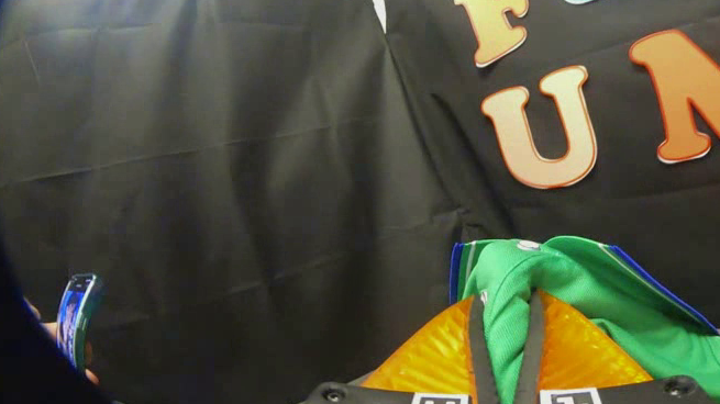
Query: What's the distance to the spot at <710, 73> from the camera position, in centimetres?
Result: 39.1cm.
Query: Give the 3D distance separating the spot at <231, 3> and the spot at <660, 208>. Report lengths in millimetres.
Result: 1258mm.
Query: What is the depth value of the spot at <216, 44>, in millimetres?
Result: 771mm.
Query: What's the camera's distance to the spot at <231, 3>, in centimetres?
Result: 79.4cm.
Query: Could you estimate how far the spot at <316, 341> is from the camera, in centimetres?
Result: 80.5cm.
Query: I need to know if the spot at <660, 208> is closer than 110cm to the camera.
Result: Yep.
